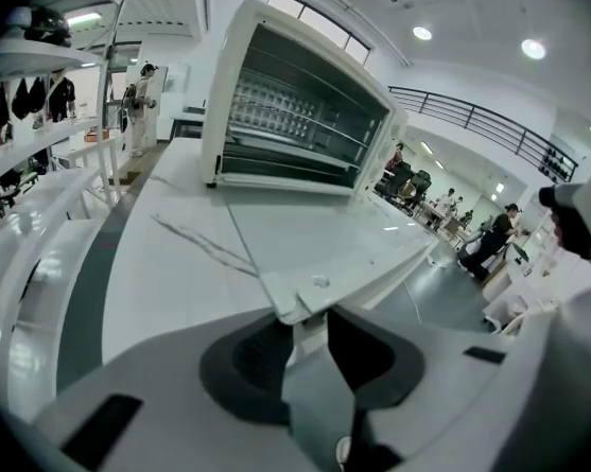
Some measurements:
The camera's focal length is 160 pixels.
**Question:** Range to the spot at (x=403, y=94)? Reply in plain English.
**Answer:** Looking through the camera, the spot at (x=403, y=94) is about 352.2 centimeters away.

**Question:** What's the as-the-crow-flies distance from the spot at (x=379, y=161) to the spot at (x=306, y=251)? Reply in plain English.
**Answer:** The Euclidean distance from the spot at (x=379, y=161) to the spot at (x=306, y=251) measures 32.6 centimeters.

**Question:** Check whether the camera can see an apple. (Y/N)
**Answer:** N

**Question:** I'm trying to tell which is farther from the camera, the toaster oven door seen at (x=324, y=237) or the spot at (x=456, y=180). Reply in plain English.
**Answer:** Between the toaster oven door seen at (x=324, y=237) and the spot at (x=456, y=180), the one lying at greater depth is the spot at (x=456, y=180).

